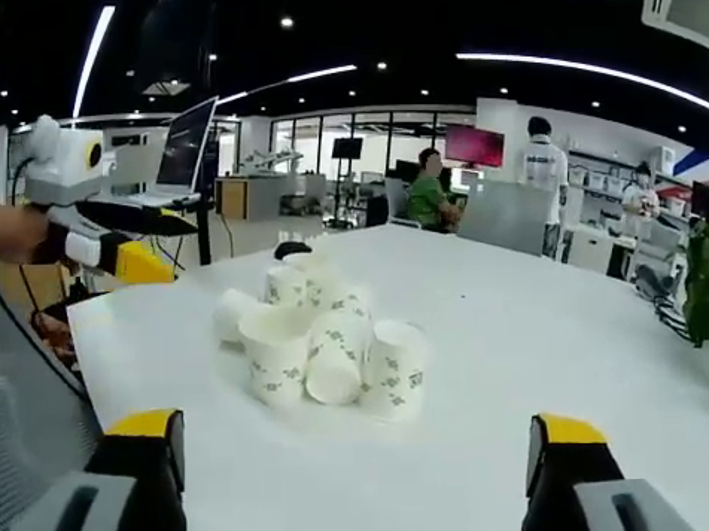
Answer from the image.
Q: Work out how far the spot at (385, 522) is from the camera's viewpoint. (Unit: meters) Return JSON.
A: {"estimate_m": 0.172}
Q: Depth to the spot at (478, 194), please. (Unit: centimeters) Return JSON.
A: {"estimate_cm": 162.8}
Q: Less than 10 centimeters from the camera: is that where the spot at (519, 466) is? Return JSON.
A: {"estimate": false}
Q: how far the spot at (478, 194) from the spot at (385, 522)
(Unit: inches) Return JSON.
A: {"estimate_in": 67.3}
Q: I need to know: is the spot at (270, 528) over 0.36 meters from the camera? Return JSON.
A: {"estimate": false}
